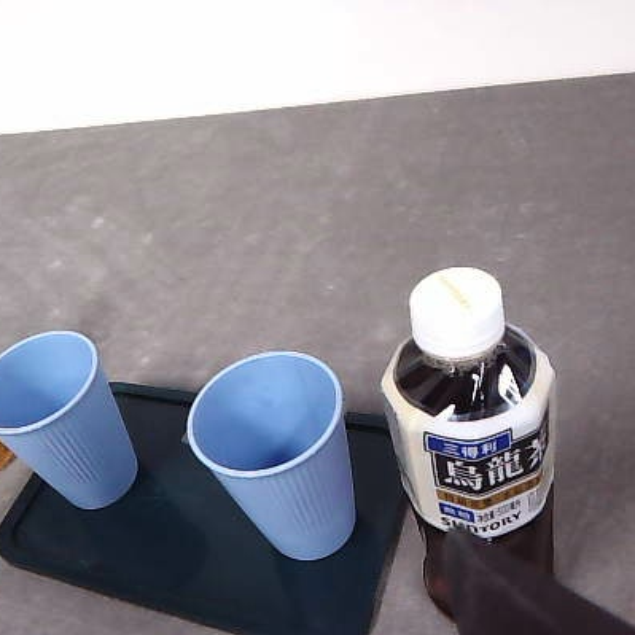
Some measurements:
gripper advance to level with the blue cup @ (43, 398):
34 cm.
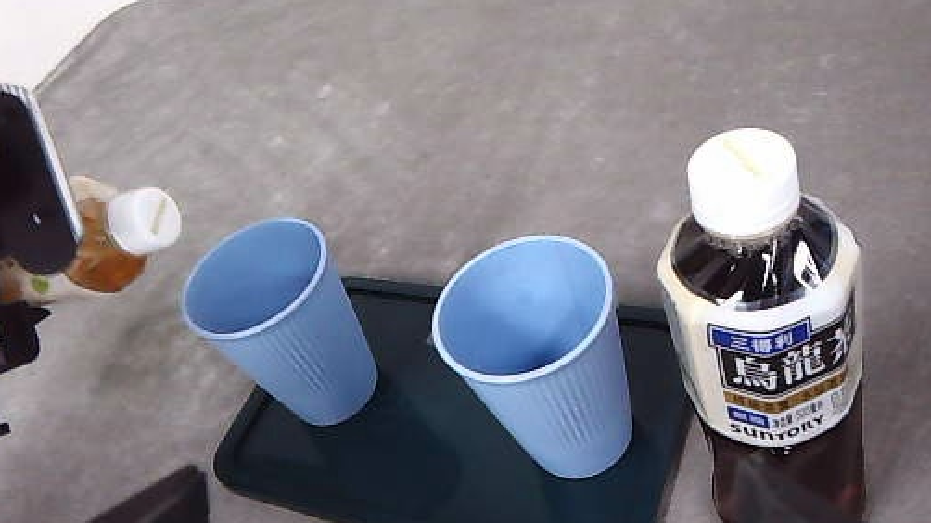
gripper advance to level with the blue cup @ (264, 295):
34 cm.
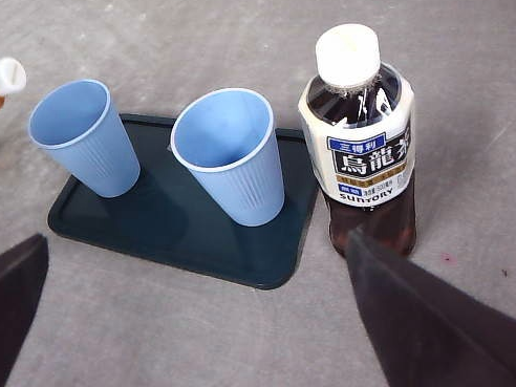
gripper advance to level with the blue cup @ (76, 124):
34 cm.
